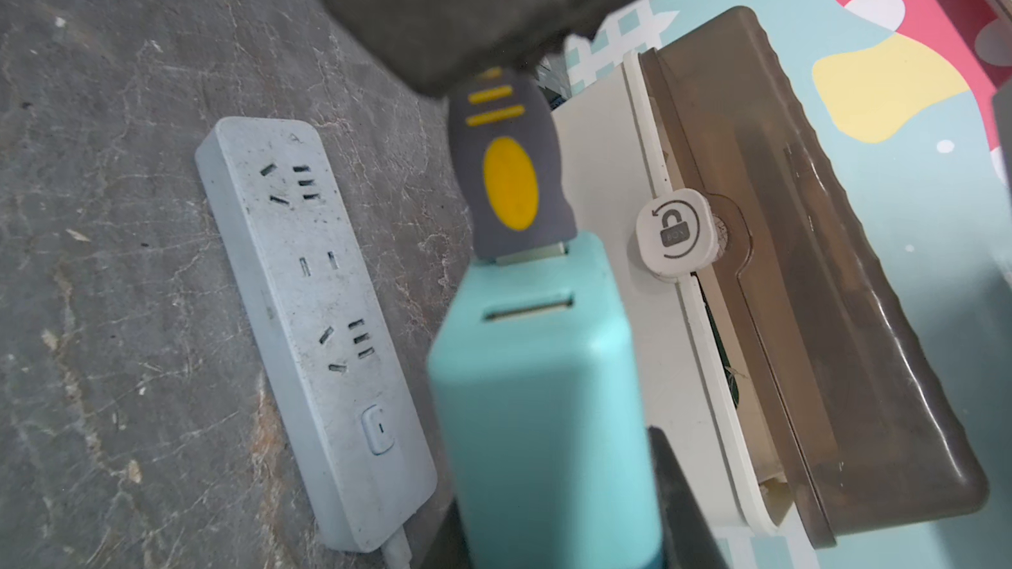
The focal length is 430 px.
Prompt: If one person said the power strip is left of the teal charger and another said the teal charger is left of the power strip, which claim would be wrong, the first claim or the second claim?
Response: The second claim.

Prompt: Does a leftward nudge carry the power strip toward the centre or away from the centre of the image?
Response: Away from the centre.

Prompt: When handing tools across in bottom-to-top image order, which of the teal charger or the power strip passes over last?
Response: The power strip.

